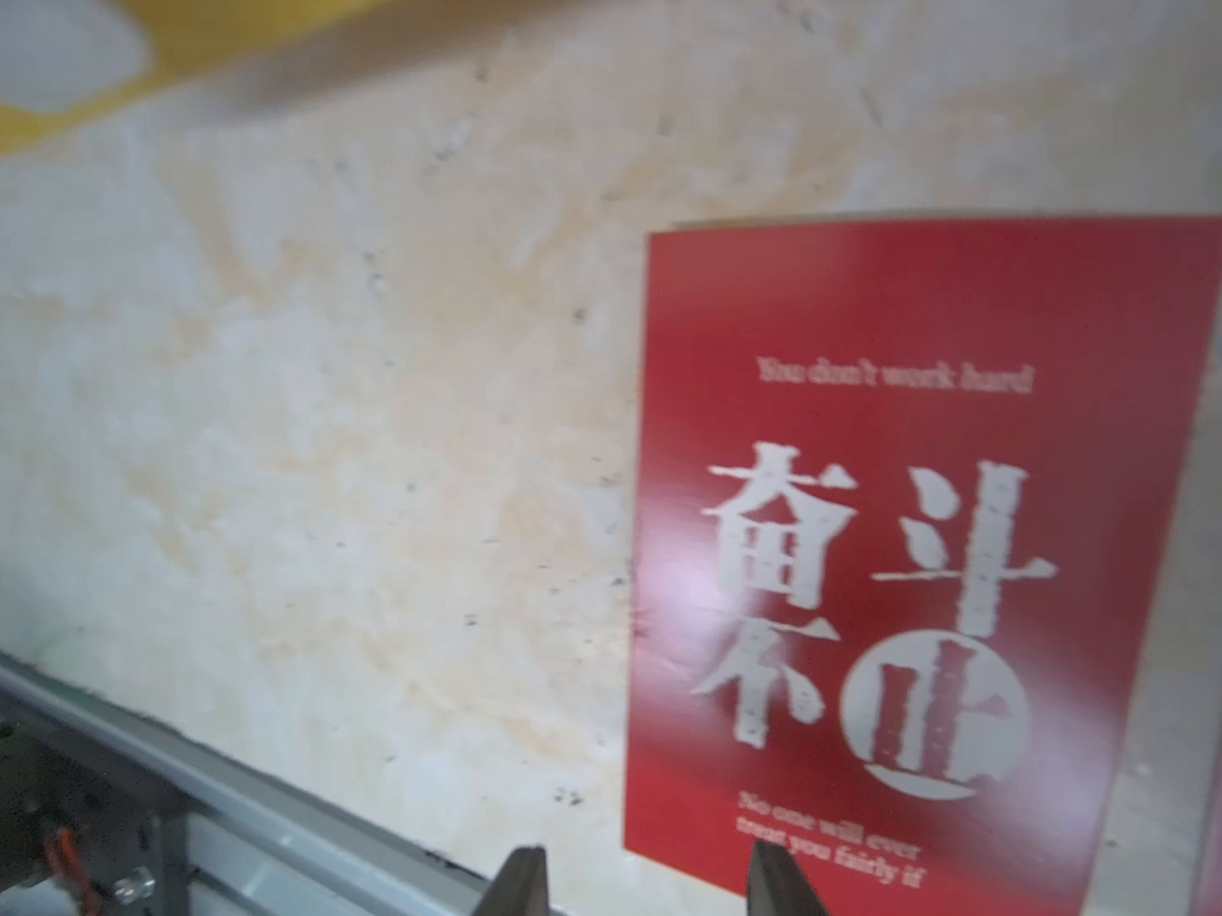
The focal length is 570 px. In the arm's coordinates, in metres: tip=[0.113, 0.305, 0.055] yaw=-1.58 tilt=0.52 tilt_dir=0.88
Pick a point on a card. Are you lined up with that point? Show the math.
Card: pixel (921, 393)
Spot straight below the gripper: (729, 736)
Error right in the picture ~ 0.035 m
Error up in the picture ~ 0.071 m
Picture right, in the arm's axes = (cos(yaw), sin(yaw)) = (cos(-1.58), sin(-1.58)) = (-0.009, -1.000)
Picture up, in the arm's axes = (-sin(yaw), cos(yaw)) = (1.000, -0.009)
Move = error right * picture right + error up * picture up = 0.035 * (-0.009, -1.000) + 0.071 * (1.000, -0.009) = (0.071, -0.036) m
New position = tip + move = (0.113, 0.305) + (0.071, -0.036) = (0.184, 0.269) m
Distance to move = sqrt(0.071**2 + (-0.036)**2) = 0.080 m
Lined up (within 0.02 m)? 0.080 >= 0.02, so no
